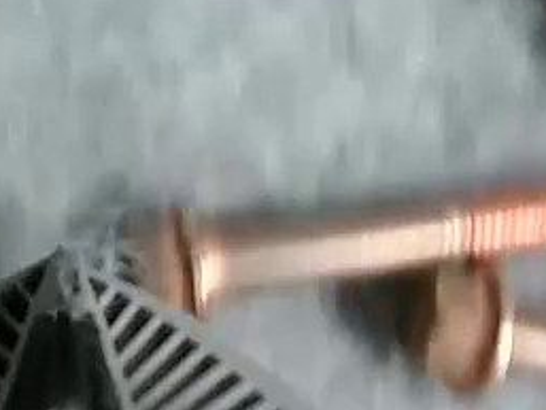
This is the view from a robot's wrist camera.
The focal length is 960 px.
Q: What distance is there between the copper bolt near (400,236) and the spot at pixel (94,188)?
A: It comes to 46 millimetres.
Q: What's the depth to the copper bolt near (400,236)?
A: Maybe 139 millimetres.
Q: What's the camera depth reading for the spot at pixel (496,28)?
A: Approximately 156 millimetres.
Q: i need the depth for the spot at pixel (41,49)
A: Looks like 147 millimetres.
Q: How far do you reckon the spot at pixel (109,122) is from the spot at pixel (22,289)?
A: ~37 millimetres
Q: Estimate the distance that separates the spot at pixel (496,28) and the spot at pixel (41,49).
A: That's roughly 72 millimetres.
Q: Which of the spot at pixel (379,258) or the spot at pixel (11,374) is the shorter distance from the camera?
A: the spot at pixel (11,374)
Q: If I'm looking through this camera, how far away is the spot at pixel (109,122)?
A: 147 millimetres.
